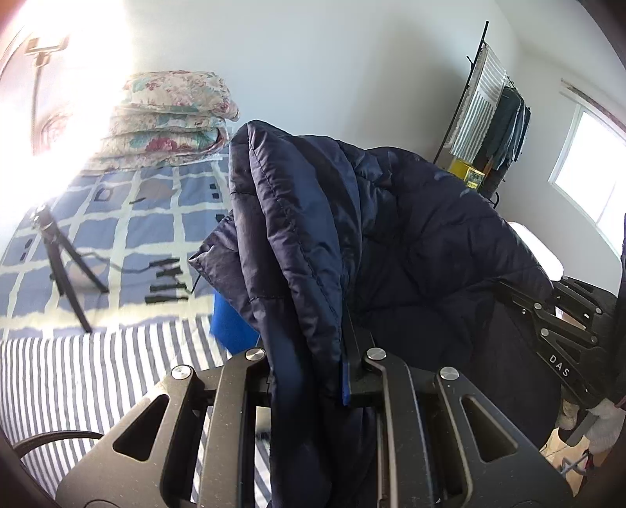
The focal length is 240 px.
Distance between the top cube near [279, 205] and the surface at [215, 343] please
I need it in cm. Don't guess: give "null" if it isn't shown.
null
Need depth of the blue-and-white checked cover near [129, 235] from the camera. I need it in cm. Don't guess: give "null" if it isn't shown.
Around 42.6 cm
